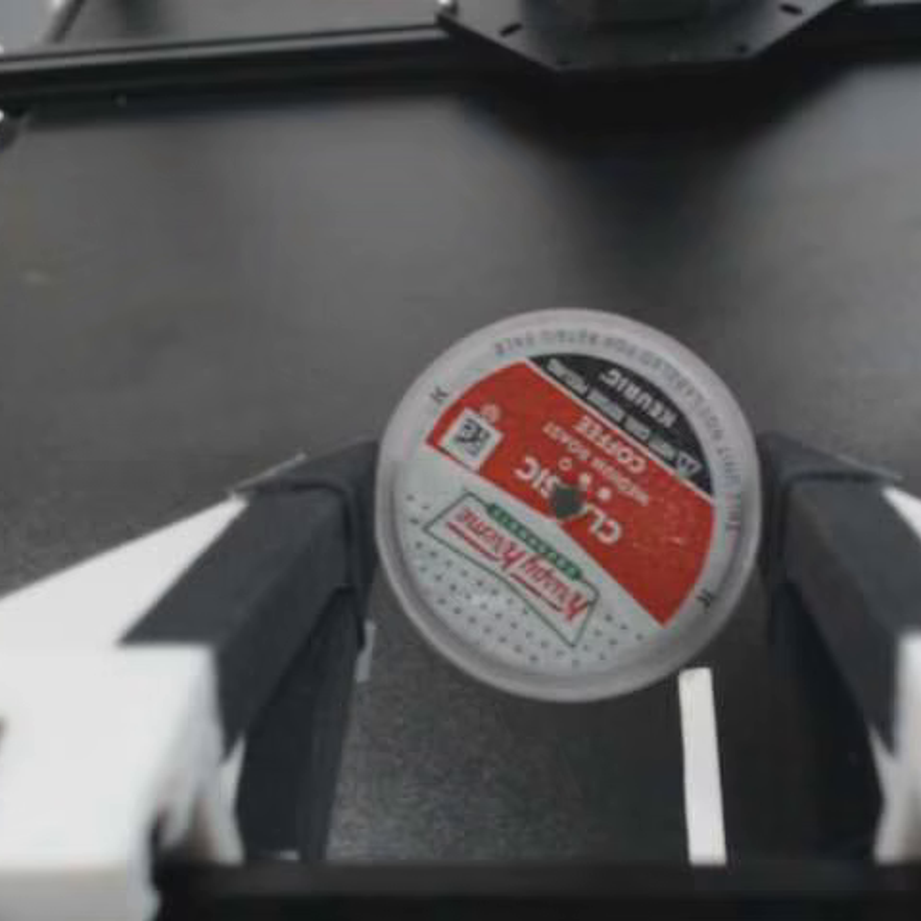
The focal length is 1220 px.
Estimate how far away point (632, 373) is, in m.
0.121
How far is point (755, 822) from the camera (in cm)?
32.1
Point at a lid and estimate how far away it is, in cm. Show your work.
Position in the image: (570, 490)
Opposite edges: (568, 309), (568, 699)
Size in pixels = 699 - 309 = 390 px
Physical size ≈ 3.9 cm
Distance from the camera = focal length · physical size / size in pixels = 1220 · 3.9 / 390 = 12.2 cm
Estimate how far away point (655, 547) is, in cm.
12.0
